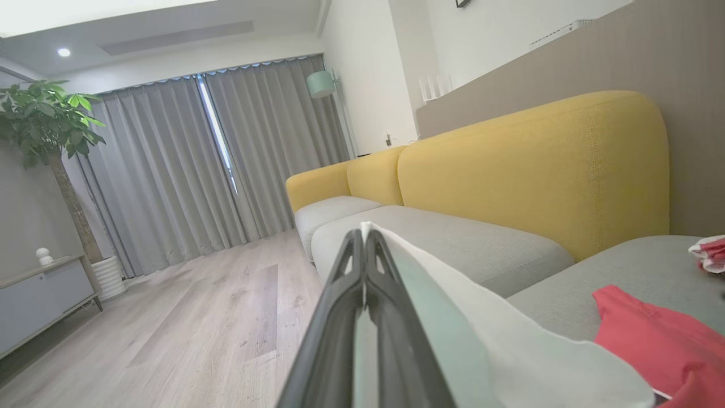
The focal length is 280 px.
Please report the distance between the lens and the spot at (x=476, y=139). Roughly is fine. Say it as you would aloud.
ninety-seven centimetres
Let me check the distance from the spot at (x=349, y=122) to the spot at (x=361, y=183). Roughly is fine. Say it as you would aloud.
one hundred twenty-one centimetres
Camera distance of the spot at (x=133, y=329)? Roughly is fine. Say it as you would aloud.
one hundred sixty-three centimetres
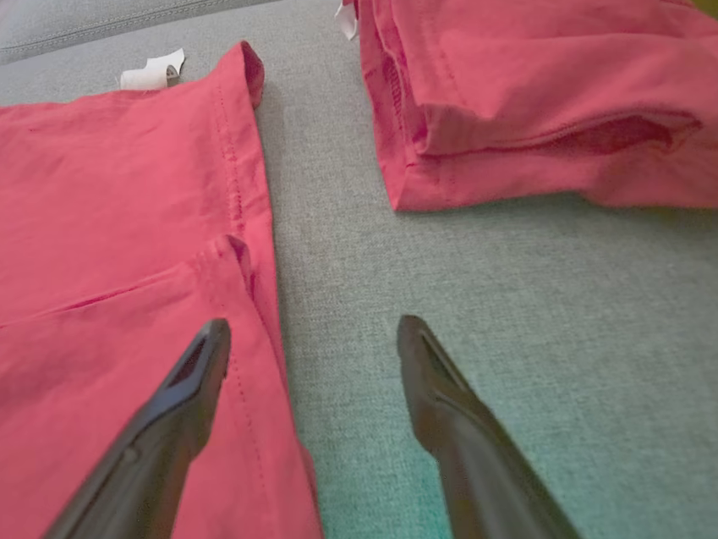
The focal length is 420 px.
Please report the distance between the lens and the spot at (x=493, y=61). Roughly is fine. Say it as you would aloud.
fifteen centimetres
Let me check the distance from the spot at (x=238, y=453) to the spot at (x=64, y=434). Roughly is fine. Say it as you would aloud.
six centimetres
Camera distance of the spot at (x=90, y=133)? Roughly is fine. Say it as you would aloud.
nineteen centimetres
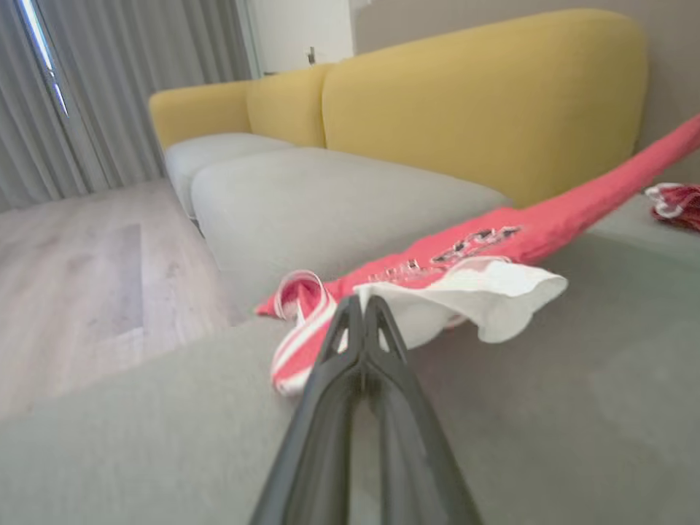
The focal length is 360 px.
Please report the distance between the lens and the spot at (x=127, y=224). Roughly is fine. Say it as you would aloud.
two hundred three centimetres
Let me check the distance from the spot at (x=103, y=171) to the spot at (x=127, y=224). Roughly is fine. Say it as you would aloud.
one hundred thirty-three centimetres
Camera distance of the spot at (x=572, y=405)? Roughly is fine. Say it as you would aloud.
twenty-one centimetres
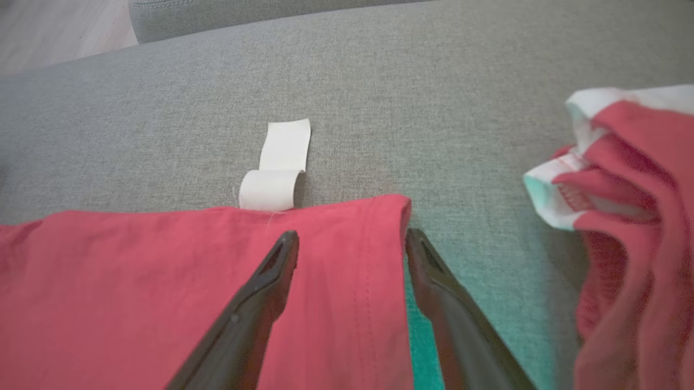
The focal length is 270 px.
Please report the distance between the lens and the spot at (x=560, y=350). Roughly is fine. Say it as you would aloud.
ten centimetres
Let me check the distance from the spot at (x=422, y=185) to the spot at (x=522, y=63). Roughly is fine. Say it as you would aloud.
ten centimetres
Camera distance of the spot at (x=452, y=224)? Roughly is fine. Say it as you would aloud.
twelve centimetres
